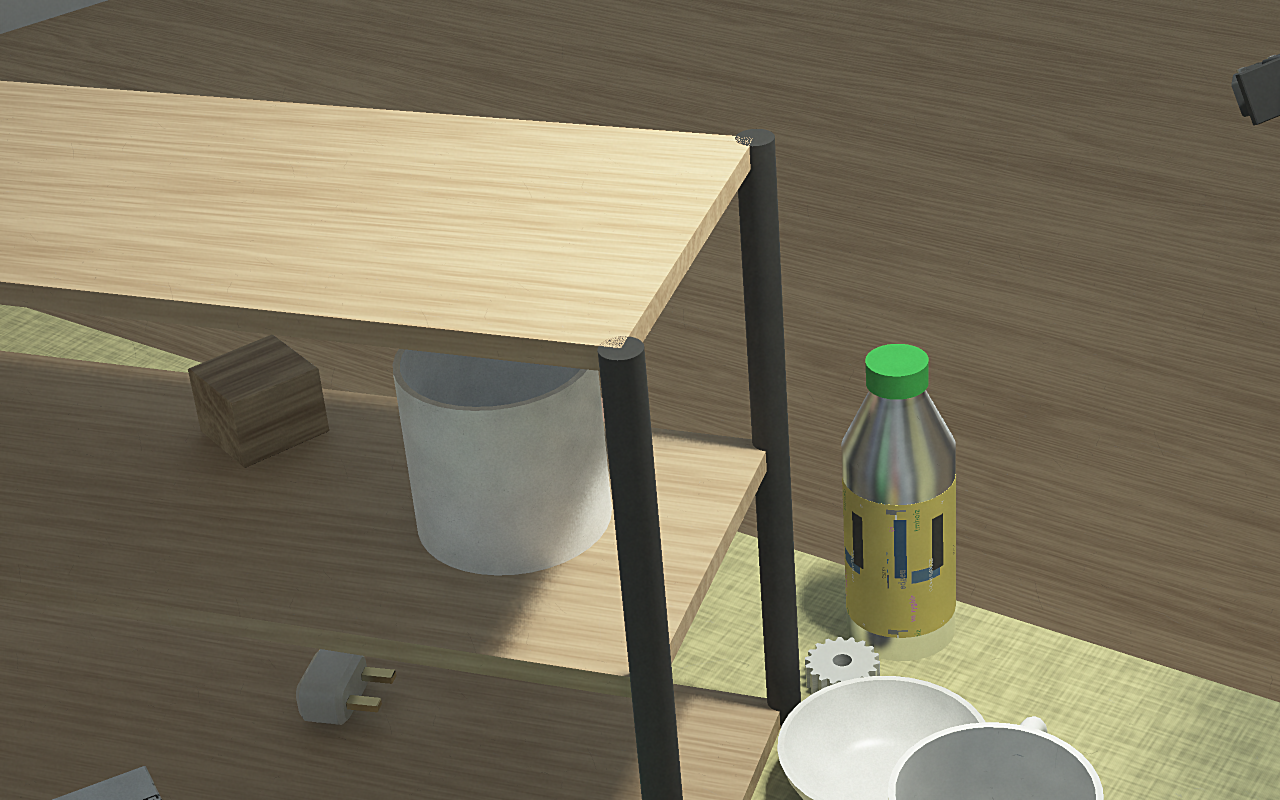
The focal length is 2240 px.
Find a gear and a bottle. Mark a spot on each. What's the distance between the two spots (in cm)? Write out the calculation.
Gear: at (839, 663), depth ~ 112.2 cm
Bottle: at (899, 512), depth ~ 108.3 cm
Gap in the image plane ~ 8.2 cm
Depth gap = 112.2 - 108.3 = 3.9 cm
Total distance = sqrt(gap in the image plane**2 + depth gap**2) = sqrt(8.2**2 + 3.9**2) = 9.1 cm
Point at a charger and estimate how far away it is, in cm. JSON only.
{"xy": [338, 687], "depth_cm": 109.4}
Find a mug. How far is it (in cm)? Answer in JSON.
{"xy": [503, 460], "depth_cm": 91.3}
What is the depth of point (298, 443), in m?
1.041
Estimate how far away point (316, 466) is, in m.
1.026
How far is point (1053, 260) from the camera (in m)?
2.733
